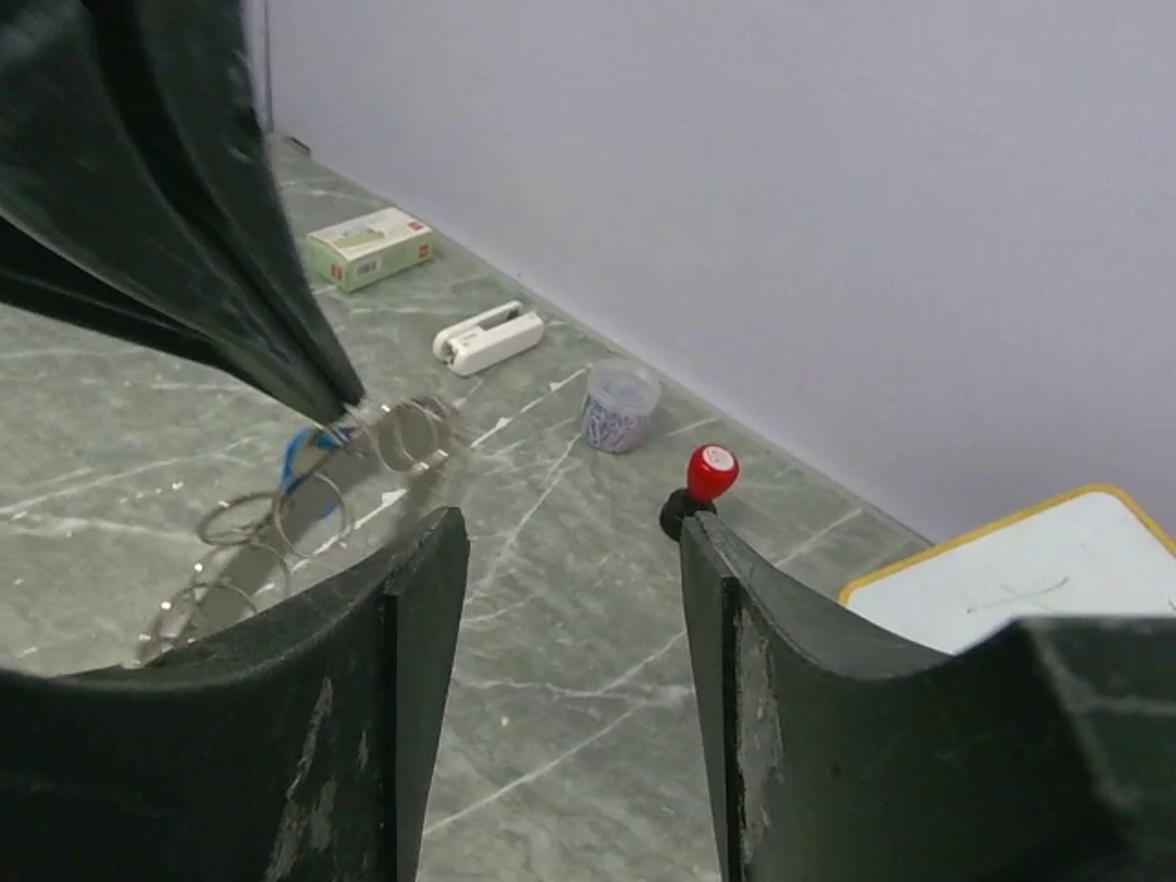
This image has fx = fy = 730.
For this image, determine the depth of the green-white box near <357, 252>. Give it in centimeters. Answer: 65.2 cm
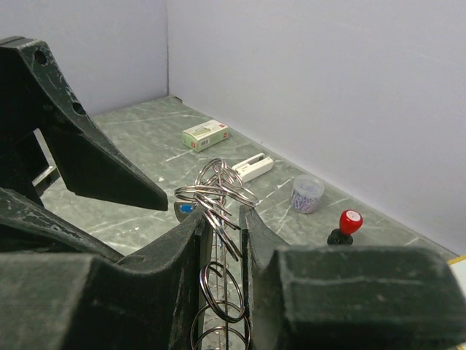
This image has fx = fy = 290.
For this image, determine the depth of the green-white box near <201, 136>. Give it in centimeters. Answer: 67.8 cm
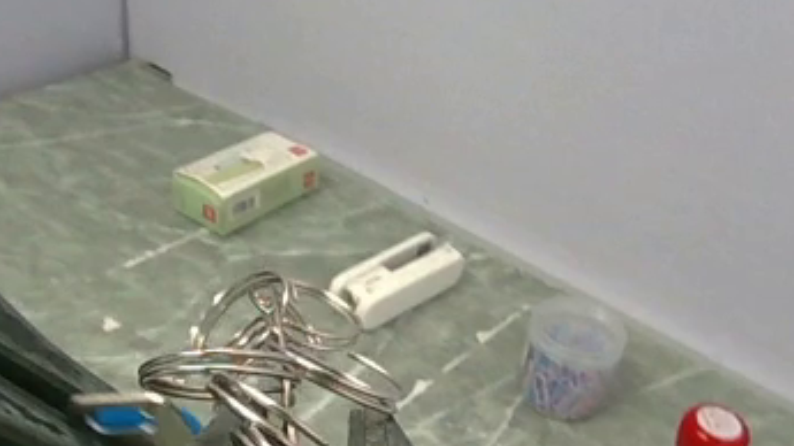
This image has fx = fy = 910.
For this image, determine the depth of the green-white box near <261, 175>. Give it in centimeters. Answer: 69.7 cm
